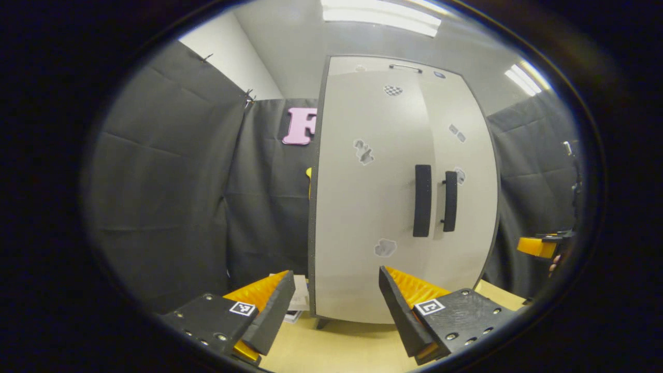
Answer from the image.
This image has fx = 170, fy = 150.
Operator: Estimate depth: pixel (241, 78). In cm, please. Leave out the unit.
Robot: 114.6
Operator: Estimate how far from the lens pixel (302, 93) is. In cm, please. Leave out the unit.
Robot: 231.4
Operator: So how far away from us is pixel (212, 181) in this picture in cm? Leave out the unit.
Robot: 76.3
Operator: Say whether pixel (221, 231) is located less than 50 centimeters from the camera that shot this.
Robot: no
